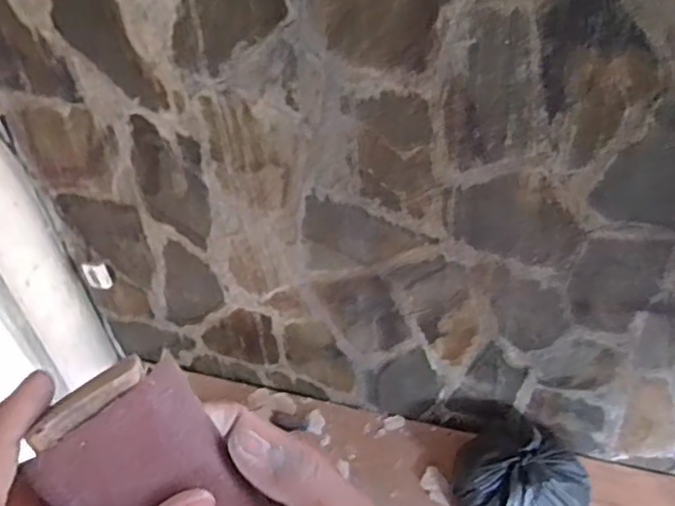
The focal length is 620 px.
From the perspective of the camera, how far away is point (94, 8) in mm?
875

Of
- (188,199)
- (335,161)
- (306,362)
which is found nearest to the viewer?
(335,161)

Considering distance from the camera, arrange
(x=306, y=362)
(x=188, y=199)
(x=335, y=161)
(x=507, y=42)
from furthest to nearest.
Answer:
(x=306, y=362) > (x=188, y=199) > (x=335, y=161) > (x=507, y=42)

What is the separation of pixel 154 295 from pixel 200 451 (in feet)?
3.518

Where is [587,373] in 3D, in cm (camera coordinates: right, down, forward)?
(43.7, 21.2, 102.2)

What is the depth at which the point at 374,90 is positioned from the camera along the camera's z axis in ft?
2.651

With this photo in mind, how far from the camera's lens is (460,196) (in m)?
0.867

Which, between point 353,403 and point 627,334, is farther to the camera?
point 353,403

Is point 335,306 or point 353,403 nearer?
point 335,306

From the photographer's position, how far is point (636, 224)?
801 mm

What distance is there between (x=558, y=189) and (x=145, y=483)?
2.337 ft

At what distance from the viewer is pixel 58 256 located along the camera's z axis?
1.217 m

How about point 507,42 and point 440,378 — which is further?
point 440,378

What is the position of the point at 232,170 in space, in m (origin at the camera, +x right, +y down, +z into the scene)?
(-0.154, -0.124, 0.975)

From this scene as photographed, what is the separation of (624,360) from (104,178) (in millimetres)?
917

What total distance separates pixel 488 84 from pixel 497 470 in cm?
64.8

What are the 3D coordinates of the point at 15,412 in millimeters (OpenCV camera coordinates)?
(-97, 50, 206)

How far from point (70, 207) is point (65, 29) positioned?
1.119 feet

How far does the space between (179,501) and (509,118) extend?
2.196 feet

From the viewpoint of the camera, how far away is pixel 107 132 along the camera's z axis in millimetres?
1016

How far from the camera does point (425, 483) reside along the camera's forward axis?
3.763ft

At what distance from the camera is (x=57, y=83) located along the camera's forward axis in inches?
38.64

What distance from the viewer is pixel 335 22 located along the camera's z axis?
76.7 cm
